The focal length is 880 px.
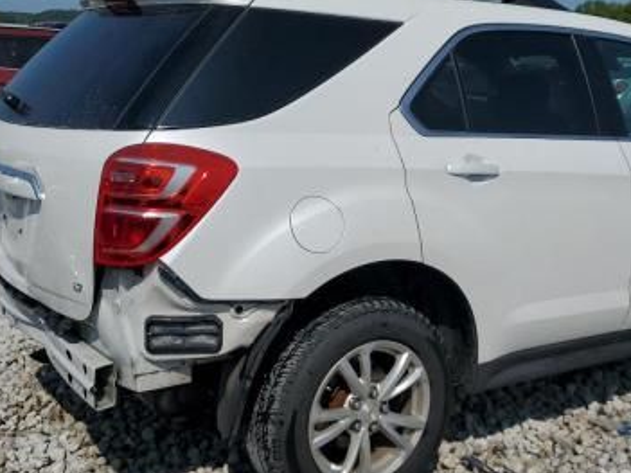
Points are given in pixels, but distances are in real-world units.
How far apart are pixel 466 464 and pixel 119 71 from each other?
206cm

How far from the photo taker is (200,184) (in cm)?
272

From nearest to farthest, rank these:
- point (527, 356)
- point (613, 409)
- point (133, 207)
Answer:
point (133, 207)
point (527, 356)
point (613, 409)

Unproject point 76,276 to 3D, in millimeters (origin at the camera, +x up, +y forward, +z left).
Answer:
(-128, 2959, 767)

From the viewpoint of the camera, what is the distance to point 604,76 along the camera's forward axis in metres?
3.69

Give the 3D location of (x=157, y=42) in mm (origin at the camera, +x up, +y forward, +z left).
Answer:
(657, 3050, 530)

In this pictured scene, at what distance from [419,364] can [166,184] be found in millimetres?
1131

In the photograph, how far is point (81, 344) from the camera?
121 inches

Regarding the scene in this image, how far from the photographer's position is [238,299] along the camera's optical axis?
2.79 m

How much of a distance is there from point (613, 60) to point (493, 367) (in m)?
1.49

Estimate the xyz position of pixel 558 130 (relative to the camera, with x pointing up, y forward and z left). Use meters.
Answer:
(0.43, 3.49, -0.98)

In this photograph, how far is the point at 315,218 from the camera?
2865mm

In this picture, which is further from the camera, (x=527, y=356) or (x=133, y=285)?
(x=527, y=356)

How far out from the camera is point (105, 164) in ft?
9.21

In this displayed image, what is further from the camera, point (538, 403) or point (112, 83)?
point (538, 403)

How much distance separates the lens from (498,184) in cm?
322

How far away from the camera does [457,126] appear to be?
3.22 m

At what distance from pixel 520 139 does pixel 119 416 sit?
2.14m

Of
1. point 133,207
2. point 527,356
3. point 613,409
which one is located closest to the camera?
point 133,207

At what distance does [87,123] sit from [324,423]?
129 centimetres

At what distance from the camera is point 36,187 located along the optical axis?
3075 millimetres

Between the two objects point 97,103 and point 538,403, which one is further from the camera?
point 538,403

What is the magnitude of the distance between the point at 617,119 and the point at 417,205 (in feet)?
3.97
